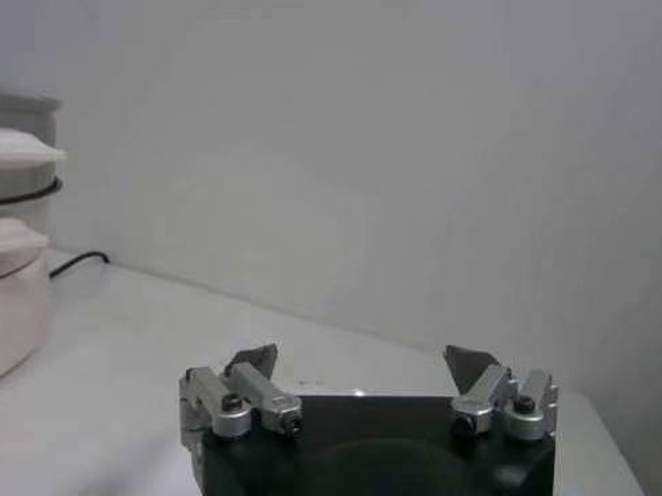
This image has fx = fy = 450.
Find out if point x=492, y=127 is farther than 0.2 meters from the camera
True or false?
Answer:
true
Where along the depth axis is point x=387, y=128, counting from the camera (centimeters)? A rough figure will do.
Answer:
Point x=387, y=128 sits about 50 centimeters away.
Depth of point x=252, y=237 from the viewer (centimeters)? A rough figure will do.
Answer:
The camera is 58 centimeters from point x=252, y=237.
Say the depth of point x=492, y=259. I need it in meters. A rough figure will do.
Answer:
It's 0.50 meters away.
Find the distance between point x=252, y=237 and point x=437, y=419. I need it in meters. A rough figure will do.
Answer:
roughly 0.45 meters
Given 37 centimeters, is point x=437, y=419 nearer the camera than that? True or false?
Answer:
true
